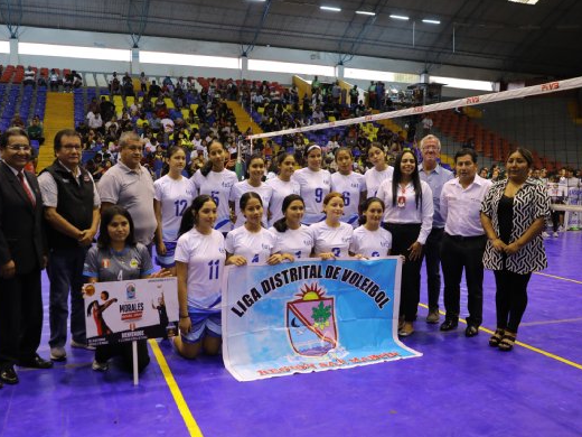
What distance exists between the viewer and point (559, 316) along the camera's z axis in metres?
6.08

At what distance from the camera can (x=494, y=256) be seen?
4.84 metres

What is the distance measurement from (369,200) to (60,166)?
2956 millimetres

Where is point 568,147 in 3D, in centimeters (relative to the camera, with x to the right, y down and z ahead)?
(1597, -412, 2939)

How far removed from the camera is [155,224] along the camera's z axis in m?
4.60

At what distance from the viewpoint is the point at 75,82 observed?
22634 mm

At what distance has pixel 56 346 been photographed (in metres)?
4.17

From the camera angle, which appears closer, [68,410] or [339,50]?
[68,410]

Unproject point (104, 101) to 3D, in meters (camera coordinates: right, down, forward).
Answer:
(-7.56, -4.74, 19.03)

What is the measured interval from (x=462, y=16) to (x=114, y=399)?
28.9m

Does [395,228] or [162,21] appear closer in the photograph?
[395,228]

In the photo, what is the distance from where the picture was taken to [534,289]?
24.6ft

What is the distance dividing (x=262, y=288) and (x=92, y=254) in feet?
4.92

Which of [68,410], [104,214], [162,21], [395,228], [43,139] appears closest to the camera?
[68,410]

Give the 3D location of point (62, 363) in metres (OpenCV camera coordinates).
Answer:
(-2.03, 1.29, 4.13)

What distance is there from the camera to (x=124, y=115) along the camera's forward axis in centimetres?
1898

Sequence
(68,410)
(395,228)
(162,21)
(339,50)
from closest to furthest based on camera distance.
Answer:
(68,410), (395,228), (162,21), (339,50)

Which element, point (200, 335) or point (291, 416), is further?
point (200, 335)

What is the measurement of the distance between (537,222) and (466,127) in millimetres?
26200

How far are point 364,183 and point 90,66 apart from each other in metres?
23.9

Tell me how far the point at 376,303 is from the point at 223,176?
2.17m

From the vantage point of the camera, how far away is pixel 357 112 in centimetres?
2579

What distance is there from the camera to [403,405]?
3556 mm
